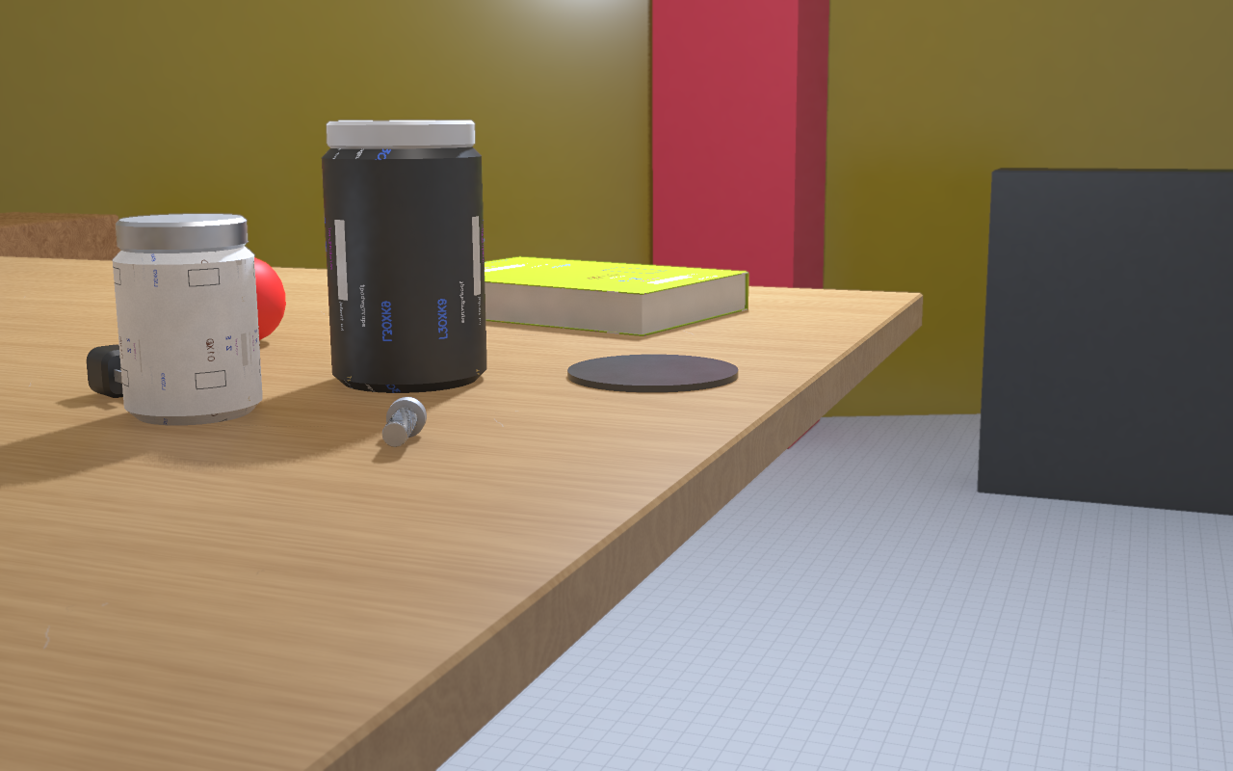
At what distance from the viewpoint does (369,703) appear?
0.356 m

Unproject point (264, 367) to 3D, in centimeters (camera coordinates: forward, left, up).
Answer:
(83.4, 21.7, 1.1)

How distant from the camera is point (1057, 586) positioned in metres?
2.384

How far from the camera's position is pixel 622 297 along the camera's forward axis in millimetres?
947

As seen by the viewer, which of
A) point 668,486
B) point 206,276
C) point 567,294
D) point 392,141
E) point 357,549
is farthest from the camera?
point 567,294

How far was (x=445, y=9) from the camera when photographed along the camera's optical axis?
3.458 metres

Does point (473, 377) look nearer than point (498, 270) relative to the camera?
Yes

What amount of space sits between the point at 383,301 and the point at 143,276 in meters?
0.131

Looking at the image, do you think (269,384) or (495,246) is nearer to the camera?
(269,384)

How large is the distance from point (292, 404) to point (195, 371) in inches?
2.73

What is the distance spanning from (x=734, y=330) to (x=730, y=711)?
105.4 cm

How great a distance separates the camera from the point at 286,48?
3.454 meters

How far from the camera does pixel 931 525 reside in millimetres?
2741

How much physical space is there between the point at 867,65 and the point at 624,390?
2993 mm

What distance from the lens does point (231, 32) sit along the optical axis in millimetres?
3438

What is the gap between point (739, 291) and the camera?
3.465 ft

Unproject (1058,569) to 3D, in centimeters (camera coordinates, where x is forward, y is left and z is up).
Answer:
(247.5, -80.9, -33.6)
